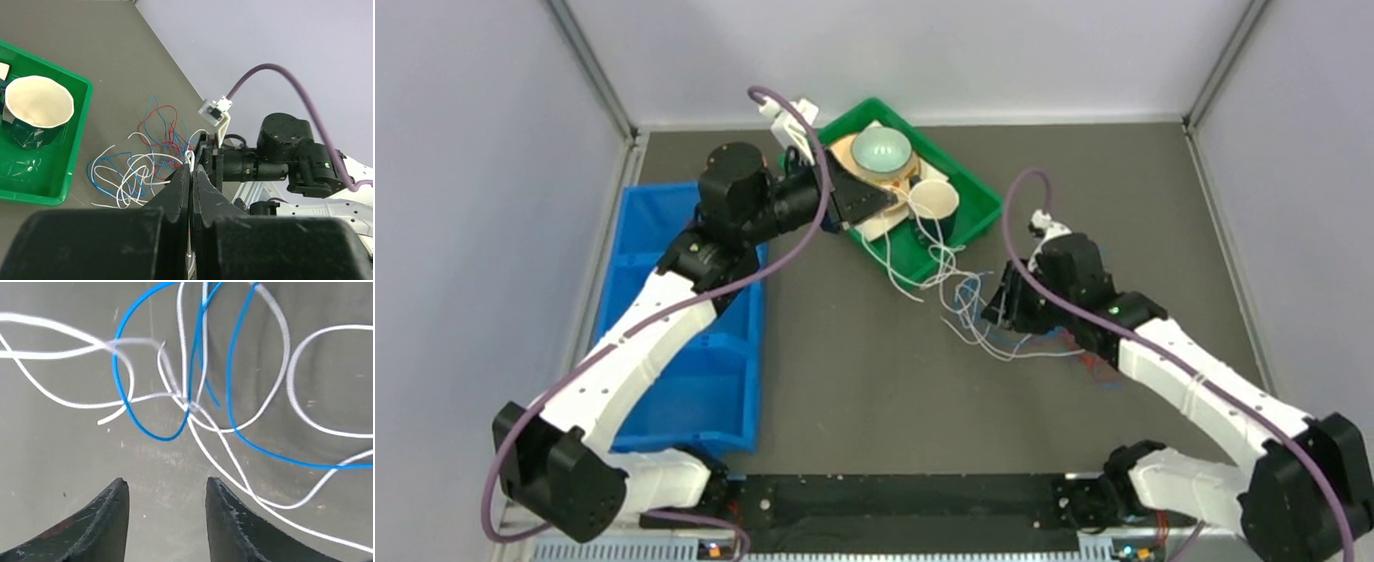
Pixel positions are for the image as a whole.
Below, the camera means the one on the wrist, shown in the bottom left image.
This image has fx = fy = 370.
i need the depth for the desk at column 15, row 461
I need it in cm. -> The desk at column 15, row 461 sits 35 centimetres from the camera.
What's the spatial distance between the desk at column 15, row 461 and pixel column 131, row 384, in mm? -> Measured in 3D, the distance from the desk at column 15, row 461 to pixel column 131, row 384 is 156 millimetres.
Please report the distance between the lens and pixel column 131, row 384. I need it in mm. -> Pixel column 131, row 384 is at a depth of 276 millimetres.
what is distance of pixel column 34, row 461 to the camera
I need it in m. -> Pixel column 34, row 461 appears at a camera distance of 0.34 metres.
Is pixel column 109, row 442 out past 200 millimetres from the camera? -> Yes.
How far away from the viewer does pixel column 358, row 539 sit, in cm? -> The distance between the lens and pixel column 358, row 539 is 22 centimetres.
